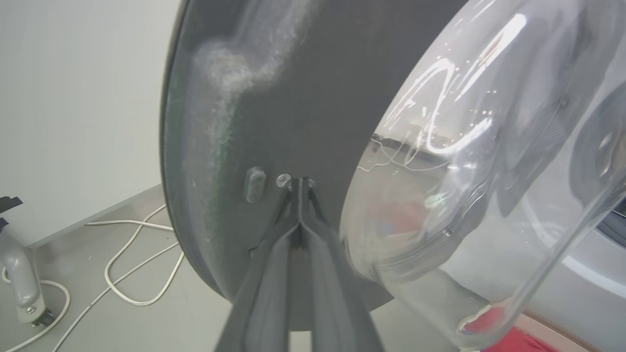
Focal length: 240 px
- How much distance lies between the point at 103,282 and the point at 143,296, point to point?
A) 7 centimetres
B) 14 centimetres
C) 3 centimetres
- B) 14 centimetres
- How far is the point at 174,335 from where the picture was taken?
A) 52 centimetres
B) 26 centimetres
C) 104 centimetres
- A) 52 centimetres
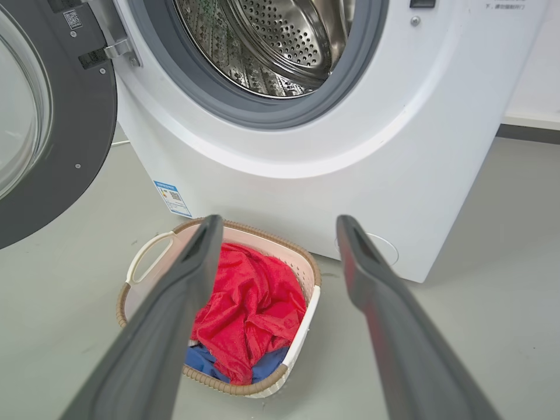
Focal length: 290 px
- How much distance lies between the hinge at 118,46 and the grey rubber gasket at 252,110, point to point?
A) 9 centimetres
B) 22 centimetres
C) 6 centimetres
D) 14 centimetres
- B) 22 centimetres
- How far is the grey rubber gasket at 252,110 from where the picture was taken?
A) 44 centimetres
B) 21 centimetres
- A) 44 centimetres
